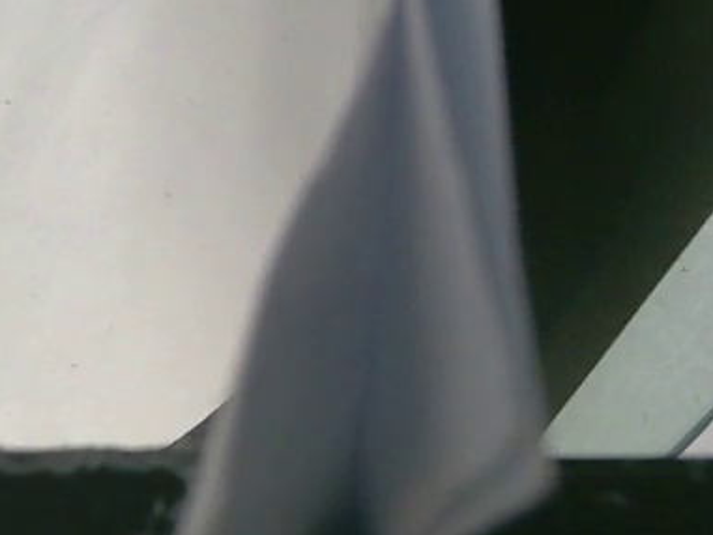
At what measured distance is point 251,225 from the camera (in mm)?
184

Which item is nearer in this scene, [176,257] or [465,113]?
[465,113]

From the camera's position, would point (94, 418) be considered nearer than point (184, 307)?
No

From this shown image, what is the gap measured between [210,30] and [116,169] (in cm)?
4.5

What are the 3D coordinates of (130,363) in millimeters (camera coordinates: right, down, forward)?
(-62, 26, 223)

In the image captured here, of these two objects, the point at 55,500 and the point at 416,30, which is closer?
the point at 55,500

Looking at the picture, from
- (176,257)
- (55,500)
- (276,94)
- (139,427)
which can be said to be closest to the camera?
(55,500)

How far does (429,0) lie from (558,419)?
0.10 metres

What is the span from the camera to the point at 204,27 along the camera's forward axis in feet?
0.53

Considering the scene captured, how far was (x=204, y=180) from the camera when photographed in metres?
0.18

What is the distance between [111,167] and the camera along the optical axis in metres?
0.19

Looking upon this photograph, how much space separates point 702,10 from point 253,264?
10.9 cm

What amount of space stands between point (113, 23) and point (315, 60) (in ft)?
0.15

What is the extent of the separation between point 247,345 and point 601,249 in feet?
0.30

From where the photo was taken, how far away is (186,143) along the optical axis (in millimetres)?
177

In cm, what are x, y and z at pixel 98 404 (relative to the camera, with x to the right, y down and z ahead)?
(-7.5, 4.0, 23.6)

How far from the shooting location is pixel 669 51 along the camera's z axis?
0.456 feet

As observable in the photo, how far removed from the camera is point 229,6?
0.16 meters

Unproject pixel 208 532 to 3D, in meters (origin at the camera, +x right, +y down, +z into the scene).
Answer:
(-0.006, 0.011, 0.035)

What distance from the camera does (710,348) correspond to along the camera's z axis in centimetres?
16.8

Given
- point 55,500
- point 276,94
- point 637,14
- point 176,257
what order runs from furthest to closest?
point 176,257, point 276,94, point 637,14, point 55,500

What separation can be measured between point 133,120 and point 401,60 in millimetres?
65

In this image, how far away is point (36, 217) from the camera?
0.668 ft
